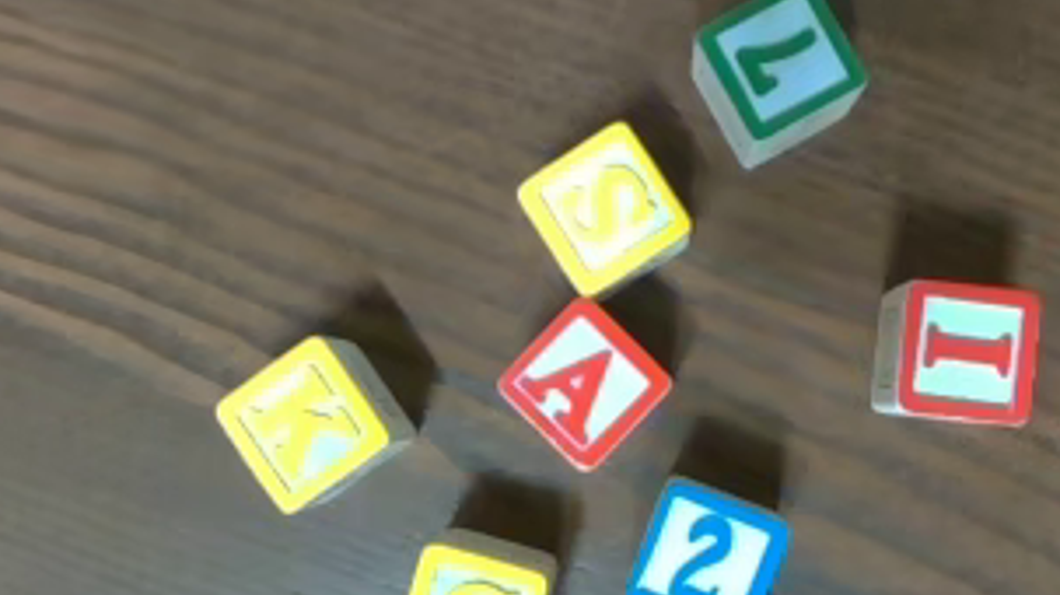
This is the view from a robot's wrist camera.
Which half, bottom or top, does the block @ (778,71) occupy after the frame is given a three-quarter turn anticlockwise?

bottom

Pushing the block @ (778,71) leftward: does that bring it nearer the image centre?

yes

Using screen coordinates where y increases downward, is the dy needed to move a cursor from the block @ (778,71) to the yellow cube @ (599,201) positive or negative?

positive

